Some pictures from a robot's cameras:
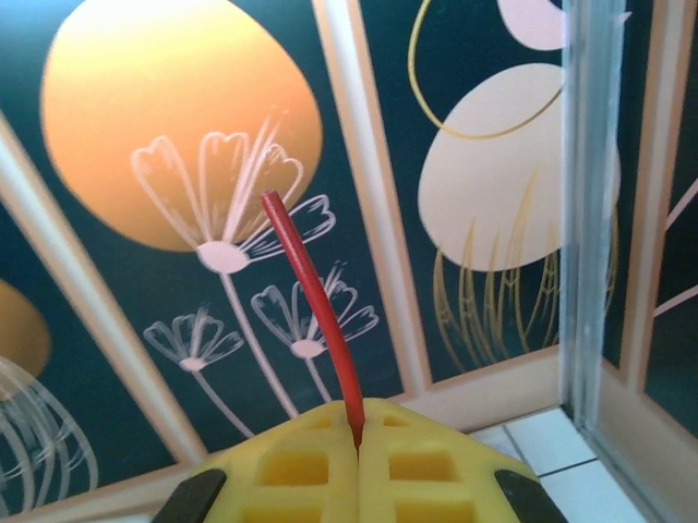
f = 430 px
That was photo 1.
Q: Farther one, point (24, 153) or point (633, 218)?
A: point (633, 218)
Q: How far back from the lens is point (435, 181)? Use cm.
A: 50.3
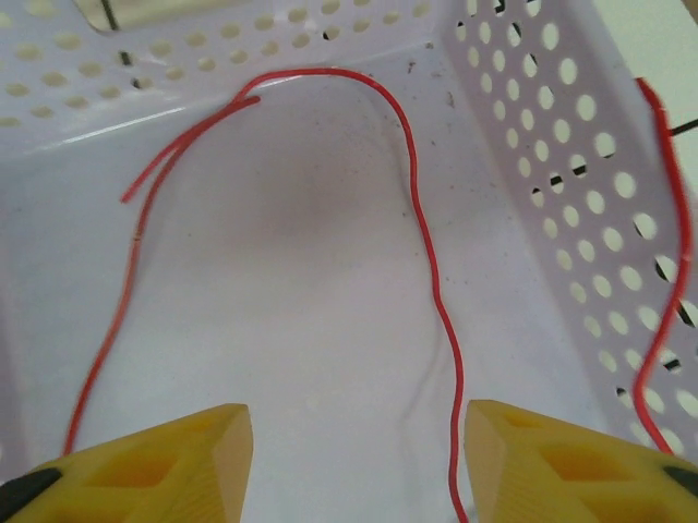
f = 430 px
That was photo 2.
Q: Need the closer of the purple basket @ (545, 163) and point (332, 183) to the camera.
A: purple basket @ (545, 163)
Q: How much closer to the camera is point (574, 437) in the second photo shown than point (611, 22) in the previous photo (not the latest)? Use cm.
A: 35.0
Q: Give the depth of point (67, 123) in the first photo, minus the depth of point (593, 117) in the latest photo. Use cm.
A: 26.3
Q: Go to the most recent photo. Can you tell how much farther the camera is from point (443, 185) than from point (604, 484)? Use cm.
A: 14.7
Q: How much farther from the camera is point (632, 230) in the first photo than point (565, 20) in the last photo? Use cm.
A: 35.3
